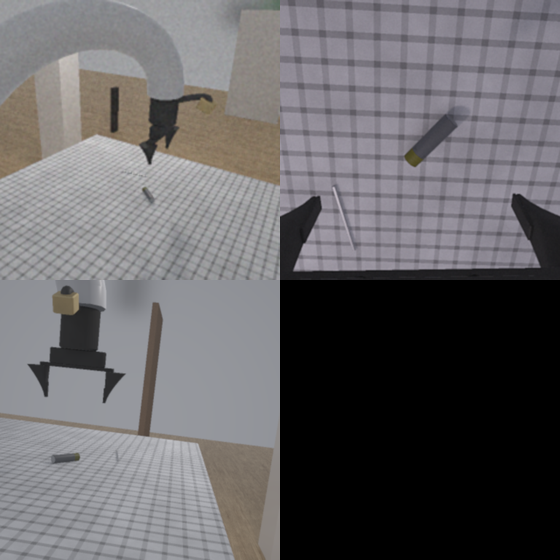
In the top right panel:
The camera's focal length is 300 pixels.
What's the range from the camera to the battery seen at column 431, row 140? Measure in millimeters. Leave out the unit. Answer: 241
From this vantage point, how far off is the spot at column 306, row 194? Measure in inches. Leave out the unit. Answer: 10.9
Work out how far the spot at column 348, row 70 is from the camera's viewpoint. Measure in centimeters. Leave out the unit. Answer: 23.1
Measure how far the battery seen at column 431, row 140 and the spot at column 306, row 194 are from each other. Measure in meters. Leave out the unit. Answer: 0.129
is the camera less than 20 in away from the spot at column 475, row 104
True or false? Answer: true
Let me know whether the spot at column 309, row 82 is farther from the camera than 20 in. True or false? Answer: false
